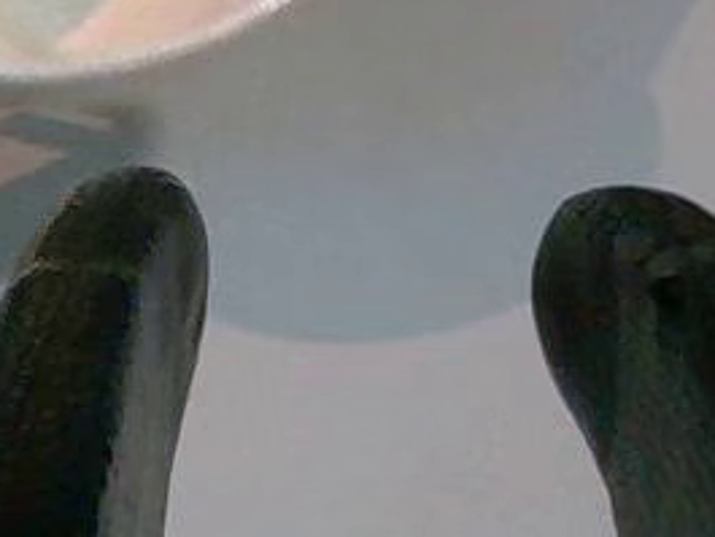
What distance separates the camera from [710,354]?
2.87 inches

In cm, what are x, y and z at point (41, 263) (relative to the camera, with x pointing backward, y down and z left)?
(-7.7, 0.0, 2.2)

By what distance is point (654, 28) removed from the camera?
0.37 meters

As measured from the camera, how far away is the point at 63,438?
0.204 ft

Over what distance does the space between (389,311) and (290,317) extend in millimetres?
25

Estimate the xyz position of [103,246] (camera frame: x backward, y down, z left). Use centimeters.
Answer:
(-7.8, -0.2, 1.8)

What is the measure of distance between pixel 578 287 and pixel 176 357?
1.34 inches

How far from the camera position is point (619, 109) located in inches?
13.27

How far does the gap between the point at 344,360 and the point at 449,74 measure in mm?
128

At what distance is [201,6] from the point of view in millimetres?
291

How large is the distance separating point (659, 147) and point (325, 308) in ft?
0.37

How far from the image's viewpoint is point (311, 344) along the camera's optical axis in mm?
273

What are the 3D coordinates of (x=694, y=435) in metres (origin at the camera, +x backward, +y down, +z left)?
(-0.074, 0.011, -0.022)

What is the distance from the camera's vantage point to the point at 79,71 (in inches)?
9.73

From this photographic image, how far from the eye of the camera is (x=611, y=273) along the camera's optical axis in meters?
0.09

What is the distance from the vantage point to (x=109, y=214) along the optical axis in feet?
0.28
